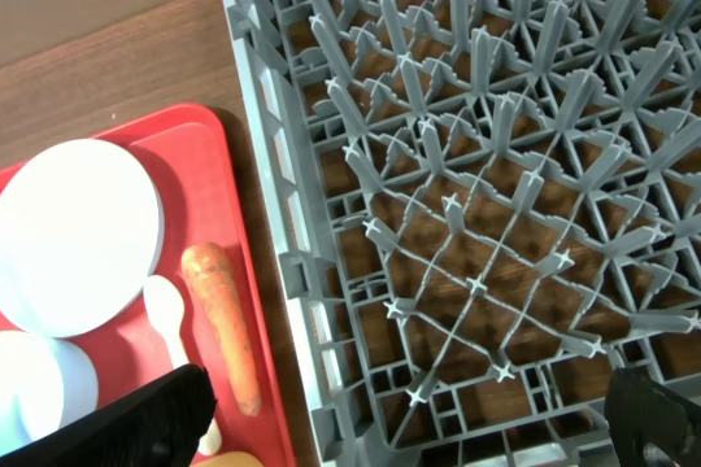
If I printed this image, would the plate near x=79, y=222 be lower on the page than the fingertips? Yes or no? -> no
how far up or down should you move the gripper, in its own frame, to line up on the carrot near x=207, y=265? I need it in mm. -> down by 94 mm
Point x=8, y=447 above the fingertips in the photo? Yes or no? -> no
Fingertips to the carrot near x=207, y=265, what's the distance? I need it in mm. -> ~293 mm
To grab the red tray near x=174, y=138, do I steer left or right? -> left
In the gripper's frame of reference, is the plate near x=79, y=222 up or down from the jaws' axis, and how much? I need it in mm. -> down by 87 mm
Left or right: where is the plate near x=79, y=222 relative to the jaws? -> left
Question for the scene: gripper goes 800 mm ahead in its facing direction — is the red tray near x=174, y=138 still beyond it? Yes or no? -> no
